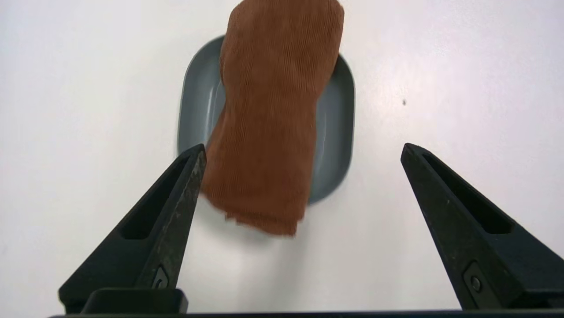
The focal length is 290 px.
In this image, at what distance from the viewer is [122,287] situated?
63 mm

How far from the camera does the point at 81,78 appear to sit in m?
0.26

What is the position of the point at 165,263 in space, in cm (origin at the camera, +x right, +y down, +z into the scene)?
(-3.3, 2.9, 8.1)

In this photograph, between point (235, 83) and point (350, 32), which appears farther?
point (350, 32)

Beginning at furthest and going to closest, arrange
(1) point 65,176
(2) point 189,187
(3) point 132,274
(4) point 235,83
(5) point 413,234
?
(1) point 65,176 > (5) point 413,234 > (4) point 235,83 > (2) point 189,187 > (3) point 132,274

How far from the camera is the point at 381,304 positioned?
0.23 meters

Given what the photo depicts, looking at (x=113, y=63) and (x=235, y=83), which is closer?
(x=235, y=83)

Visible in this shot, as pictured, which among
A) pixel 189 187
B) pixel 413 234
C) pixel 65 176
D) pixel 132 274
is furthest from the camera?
pixel 65 176

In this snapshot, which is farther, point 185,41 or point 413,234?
point 185,41

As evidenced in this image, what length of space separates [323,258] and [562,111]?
0.765 ft

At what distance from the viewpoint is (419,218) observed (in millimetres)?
234

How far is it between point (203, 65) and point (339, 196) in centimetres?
15.7

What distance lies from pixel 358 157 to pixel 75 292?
21.2cm

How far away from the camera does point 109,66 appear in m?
0.26

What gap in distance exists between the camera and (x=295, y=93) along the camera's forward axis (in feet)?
0.54

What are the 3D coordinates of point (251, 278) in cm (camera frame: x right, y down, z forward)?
(-2.5, 9.8, 23.7)

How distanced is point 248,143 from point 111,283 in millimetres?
113

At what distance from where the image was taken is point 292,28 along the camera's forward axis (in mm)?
155

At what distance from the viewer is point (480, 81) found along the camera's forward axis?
239mm

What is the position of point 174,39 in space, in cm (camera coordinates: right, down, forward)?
(-9.8, -11.1, 25.8)

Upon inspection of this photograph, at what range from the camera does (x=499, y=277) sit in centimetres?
7.1

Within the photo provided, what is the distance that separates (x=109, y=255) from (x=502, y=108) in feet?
0.95

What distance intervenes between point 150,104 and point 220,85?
67 millimetres
